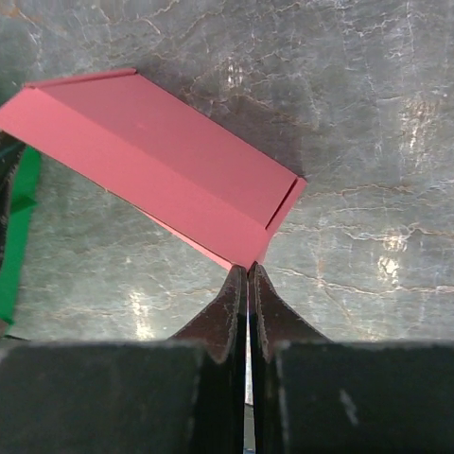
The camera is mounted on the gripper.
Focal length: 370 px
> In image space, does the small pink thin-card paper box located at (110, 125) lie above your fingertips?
yes
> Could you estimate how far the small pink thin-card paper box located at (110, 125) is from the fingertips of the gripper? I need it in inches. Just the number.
3.5
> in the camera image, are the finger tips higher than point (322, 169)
no
